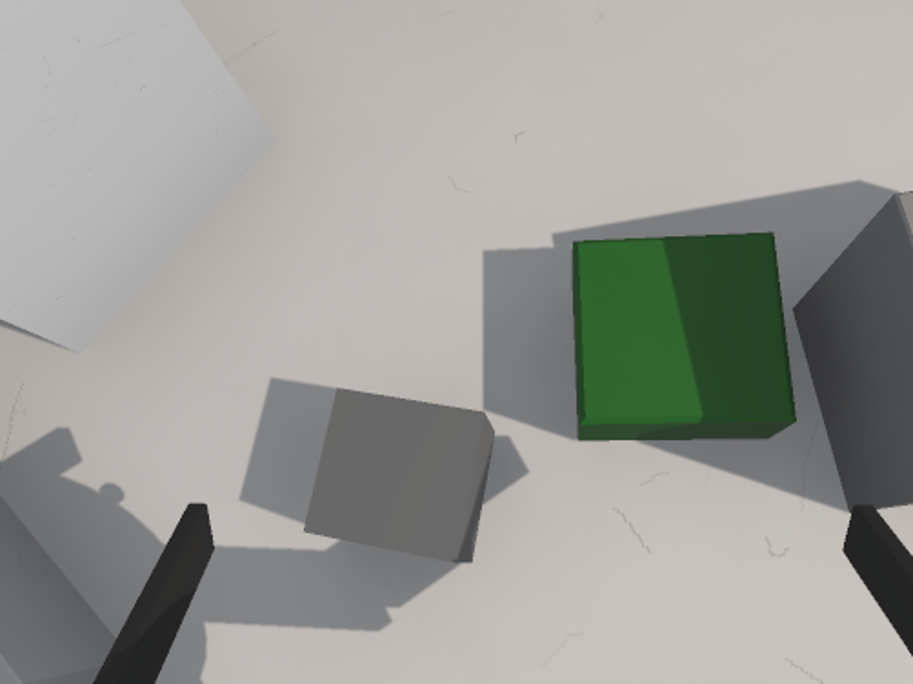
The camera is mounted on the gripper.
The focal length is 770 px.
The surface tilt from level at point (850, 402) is 90 deg.
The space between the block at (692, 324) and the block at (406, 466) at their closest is 21 mm.
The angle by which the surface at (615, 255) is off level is 0 deg.
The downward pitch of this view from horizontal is 72 deg.
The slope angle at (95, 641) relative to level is 90 deg.
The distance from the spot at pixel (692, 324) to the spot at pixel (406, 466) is 72 mm.
